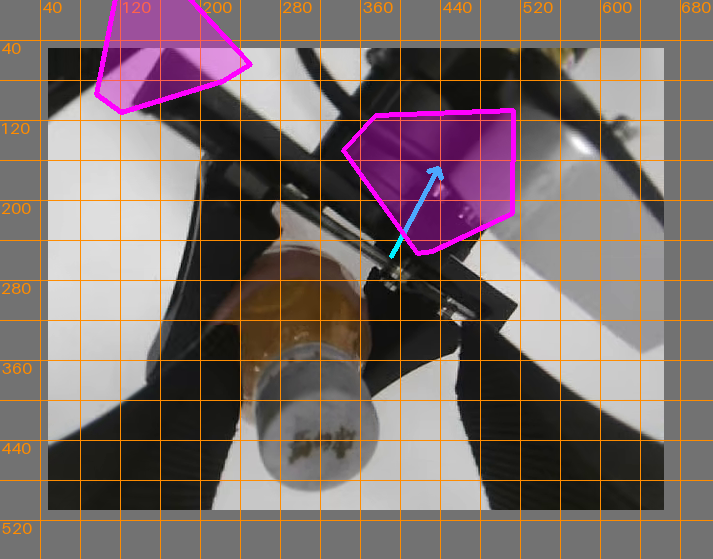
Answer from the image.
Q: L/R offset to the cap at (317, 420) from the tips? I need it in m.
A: left: 0.008 metres
